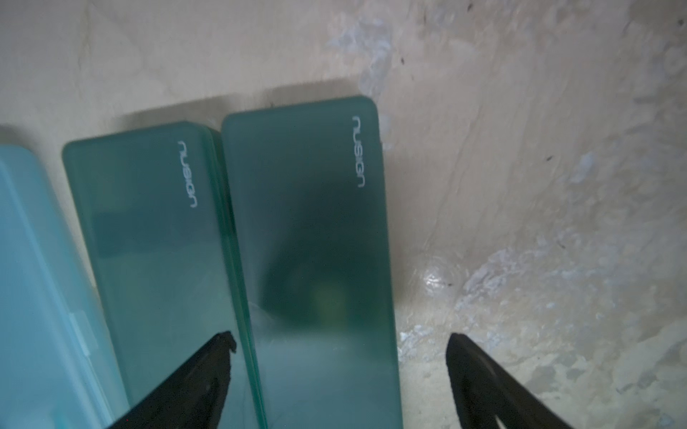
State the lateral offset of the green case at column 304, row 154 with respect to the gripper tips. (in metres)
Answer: Left 0.016 m.
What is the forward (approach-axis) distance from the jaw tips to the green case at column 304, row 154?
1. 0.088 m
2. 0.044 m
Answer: 2
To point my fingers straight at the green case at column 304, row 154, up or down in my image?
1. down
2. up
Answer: 2
